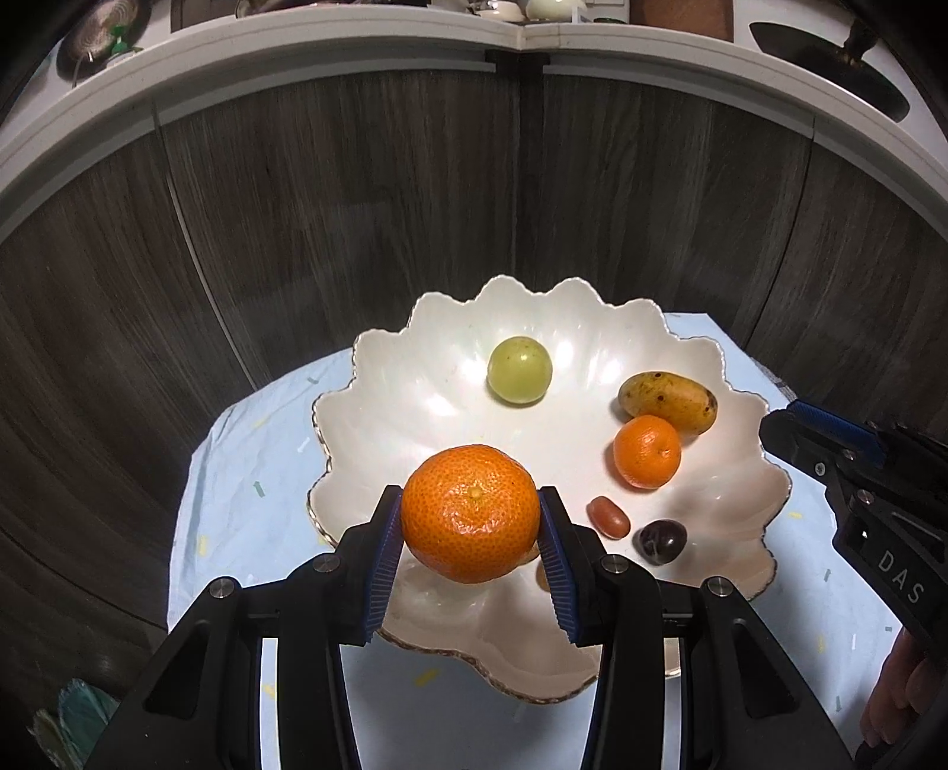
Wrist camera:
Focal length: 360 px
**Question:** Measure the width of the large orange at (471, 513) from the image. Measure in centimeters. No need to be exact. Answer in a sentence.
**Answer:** The real-world width of the large orange at (471, 513) is close to 4 cm.

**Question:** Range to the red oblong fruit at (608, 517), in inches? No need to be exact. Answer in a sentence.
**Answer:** Seen from the camera, the red oblong fruit at (608, 517) lies at a depth of 8 in.

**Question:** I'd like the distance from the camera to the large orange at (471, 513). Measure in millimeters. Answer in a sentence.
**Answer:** The z-distance from the camera to the large orange at (471, 513) is 95 mm.

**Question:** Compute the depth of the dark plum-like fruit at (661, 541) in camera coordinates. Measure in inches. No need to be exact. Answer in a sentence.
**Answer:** Along the camera's viewing axis, the dark plum-like fruit at (661, 541) is 7 in out.

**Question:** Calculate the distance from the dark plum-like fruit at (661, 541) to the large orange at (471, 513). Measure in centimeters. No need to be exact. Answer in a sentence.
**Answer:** Between the dark plum-like fruit at (661, 541) and the large orange at (471, 513), the distance is 14 cm.

